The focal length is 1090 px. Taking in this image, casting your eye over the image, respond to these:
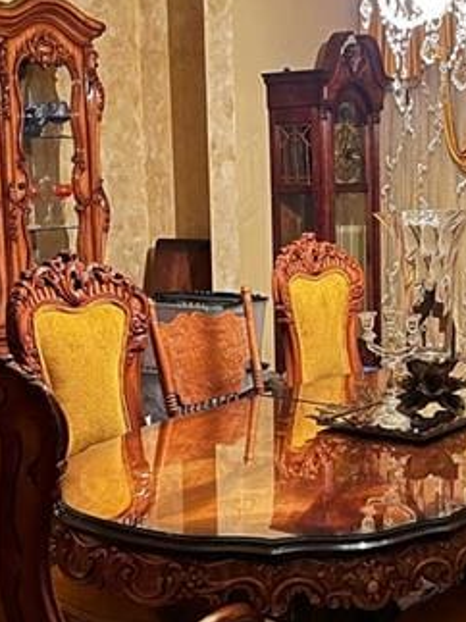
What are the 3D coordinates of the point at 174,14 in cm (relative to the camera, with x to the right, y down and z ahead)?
(-26, -136, 509)

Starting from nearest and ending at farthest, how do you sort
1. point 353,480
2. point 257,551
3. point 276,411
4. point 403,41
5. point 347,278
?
1. point 257,551
2. point 353,480
3. point 276,411
4. point 347,278
5. point 403,41

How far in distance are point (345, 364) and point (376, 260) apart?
62.1 inches

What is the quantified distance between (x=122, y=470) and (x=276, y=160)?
2.76 metres

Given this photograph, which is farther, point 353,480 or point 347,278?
point 347,278

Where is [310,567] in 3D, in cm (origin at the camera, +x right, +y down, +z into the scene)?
(14, 45, 189)

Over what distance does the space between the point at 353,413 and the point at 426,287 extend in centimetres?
38

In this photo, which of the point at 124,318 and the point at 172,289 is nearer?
the point at 124,318

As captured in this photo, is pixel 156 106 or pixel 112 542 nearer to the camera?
pixel 112 542

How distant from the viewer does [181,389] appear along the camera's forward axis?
10.8 feet

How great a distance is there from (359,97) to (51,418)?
12.6 ft

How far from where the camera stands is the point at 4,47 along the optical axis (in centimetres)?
404

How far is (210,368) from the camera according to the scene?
337 centimetres

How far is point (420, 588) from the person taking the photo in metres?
1.97

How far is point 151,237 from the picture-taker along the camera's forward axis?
5.24 meters

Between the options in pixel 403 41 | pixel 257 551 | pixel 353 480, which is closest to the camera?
pixel 257 551

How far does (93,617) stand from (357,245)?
3.03 m

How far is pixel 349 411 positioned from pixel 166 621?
76 cm

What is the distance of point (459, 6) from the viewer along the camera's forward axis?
353 centimetres

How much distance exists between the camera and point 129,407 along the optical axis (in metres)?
3.08

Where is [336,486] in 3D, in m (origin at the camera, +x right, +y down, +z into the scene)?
(0.21, 0.36, 2.21)

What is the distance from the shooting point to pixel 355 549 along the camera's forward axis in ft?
6.18

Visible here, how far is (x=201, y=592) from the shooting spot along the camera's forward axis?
1904 mm
